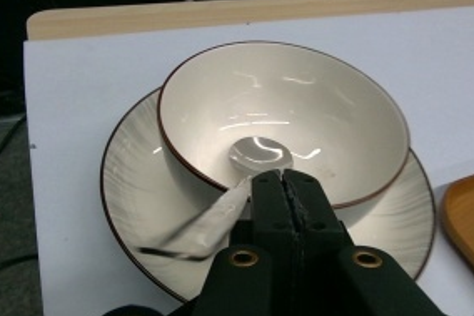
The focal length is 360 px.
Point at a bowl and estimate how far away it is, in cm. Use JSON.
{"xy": [276, 91], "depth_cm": 21.1}
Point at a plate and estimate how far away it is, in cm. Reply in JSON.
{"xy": [151, 206], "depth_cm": 19.6}
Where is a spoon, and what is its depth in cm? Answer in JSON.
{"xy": [259, 156], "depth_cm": 20.0}
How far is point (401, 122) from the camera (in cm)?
17.0
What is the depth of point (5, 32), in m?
1.06
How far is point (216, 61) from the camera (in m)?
0.19
